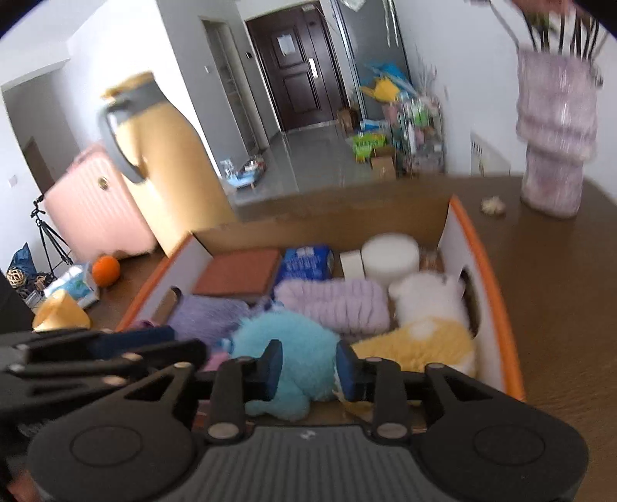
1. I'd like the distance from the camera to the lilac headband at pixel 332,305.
9.0 inches
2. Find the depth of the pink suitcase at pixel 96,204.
16.6 inches
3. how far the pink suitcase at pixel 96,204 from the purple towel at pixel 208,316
15.4 inches
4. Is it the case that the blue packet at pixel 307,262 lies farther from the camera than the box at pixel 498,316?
Yes
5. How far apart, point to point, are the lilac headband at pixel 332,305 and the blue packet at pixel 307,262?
3.6 inches
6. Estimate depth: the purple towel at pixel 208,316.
10.3 inches
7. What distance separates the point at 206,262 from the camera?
14.4 inches
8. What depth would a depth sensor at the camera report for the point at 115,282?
18.8 inches
